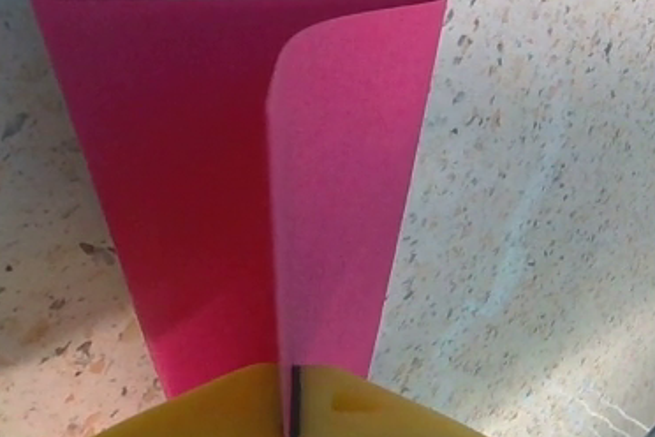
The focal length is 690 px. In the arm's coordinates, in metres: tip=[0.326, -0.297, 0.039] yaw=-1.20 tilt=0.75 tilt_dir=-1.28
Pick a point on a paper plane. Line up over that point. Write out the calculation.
Paper plane: at (249, 170)
Going straight down, the gripper lands at: (225, 341)
Error right in the picture ≈ 0.006 m
Error up in the picture ≈ 0.028 m
Picture right, in the arm's axes = (cos(yaw), sin(yaw)) = (cos(-1.20), sin(-1.20)) = (0.362, -0.932)
Picture up, in the arm's axes = (-sin(yaw), cos(yaw)) = (0.932, 0.362)
Move = error right * picture right + error up * picture up = 0.006 * (0.362, -0.932) + 0.028 * (0.932, 0.362) = (0.028, 0.005) m
New position = tip + move = (0.326, -0.297) + (0.028, 0.005) = (0.354, -0.292) m
Length of the move = sqrt(0.028^2 + 0.005^2) = 0.028 m
Already lined up (within 0.02 m)? 0.028 >= 0.02, so no
